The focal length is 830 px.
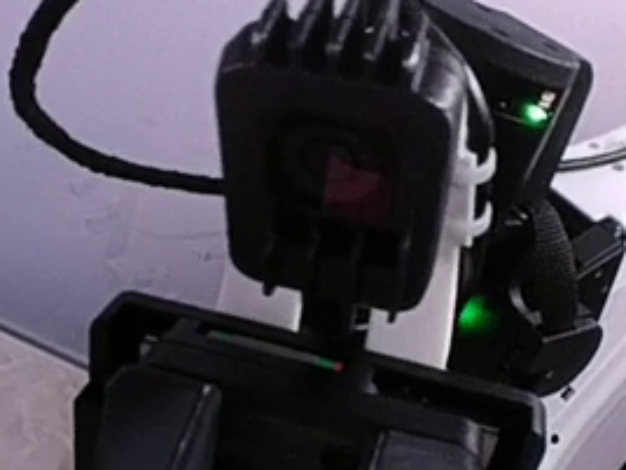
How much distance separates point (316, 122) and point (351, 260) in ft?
0.085

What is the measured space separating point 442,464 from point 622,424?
641mm

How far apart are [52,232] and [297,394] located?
56.2 cm

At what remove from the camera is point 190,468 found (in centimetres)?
13.8

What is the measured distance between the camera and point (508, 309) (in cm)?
25.8

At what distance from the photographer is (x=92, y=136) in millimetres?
641

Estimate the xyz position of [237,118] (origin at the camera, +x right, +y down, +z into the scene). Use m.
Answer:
(-0.011, -0.017, 0.119)

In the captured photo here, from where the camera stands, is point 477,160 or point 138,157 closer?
point 477,160

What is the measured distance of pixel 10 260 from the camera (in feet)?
2.239

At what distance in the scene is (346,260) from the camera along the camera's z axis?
13.3 centimetres

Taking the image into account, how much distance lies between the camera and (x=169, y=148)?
64.2cm

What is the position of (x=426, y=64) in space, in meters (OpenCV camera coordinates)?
(0.016, -0.024, 0.113)

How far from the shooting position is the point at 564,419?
0.433m

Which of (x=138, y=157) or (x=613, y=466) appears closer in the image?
(x=138, y=157)

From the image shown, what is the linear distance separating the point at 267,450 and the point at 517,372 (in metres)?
0.129

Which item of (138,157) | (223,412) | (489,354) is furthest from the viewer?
(138,157)

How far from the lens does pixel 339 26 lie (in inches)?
4.38

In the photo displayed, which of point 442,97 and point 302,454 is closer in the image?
point 442,97

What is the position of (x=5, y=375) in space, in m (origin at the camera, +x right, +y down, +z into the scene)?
(-0.224, 0.102, 0.568)

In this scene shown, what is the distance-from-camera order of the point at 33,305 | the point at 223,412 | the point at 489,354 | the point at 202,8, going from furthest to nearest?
1. the point at 33,305
2. the point at 202,8
3. the point at 489,354
4. the point at 223,412

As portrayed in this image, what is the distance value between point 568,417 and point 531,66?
0.275 m

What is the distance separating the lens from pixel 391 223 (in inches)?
5.00
